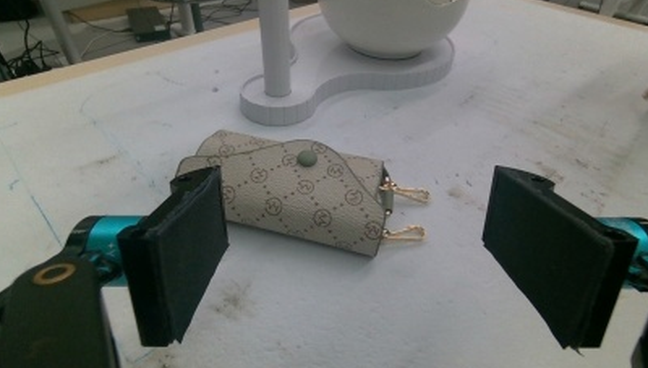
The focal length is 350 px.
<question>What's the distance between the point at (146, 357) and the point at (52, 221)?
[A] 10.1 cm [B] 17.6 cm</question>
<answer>[A] 10.1 cm</answer>
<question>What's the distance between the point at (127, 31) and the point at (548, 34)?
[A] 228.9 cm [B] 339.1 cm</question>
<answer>[A] 228.9 cm</answer>
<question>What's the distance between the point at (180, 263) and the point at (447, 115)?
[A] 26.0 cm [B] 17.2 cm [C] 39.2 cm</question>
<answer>[A] 26.0 cm</answer>
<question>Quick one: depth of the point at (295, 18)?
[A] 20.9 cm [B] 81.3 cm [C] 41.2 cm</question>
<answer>[C] 41.2 cm</answer>
